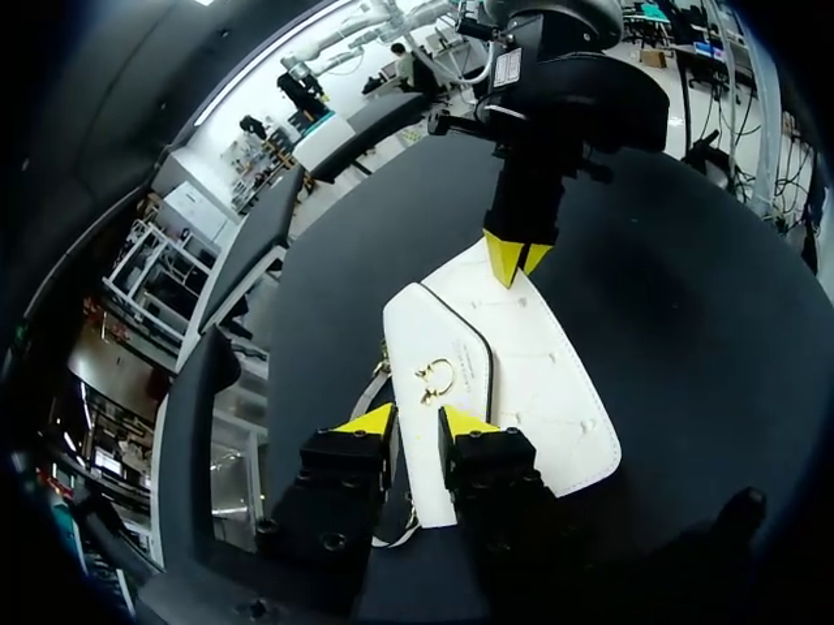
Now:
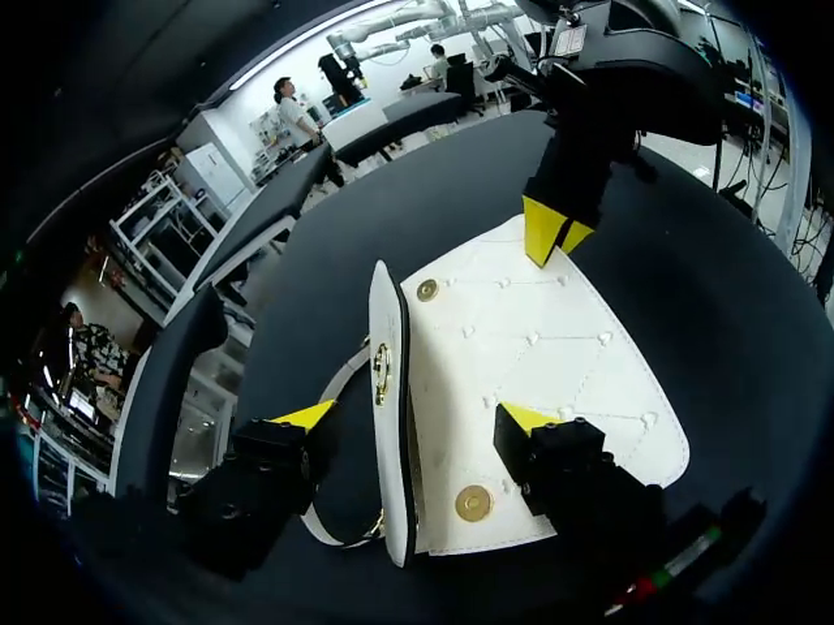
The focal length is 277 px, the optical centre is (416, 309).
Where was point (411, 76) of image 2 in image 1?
[370, 78]
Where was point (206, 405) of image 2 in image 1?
[230, 440]
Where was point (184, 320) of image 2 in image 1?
[196, 363]
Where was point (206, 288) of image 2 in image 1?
[211, 329]
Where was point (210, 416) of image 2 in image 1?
[236, 449]
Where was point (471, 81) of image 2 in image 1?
[431, 75]
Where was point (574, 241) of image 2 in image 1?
[534, 260]
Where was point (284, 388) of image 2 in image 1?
[310, 417]
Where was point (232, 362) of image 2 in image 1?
[250, 395]
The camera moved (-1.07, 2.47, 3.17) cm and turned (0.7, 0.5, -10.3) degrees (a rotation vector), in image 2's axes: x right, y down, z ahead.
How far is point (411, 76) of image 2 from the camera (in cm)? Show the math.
In image 1: (370, 78)
Lens distortion: too large to triangulate
Estimated depth ≈ 348.1 cm
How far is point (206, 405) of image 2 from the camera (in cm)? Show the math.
In image 1: (230, 440)
Lens distortion: too large to triangulate
Estimated depth ≈ 134.5 cm
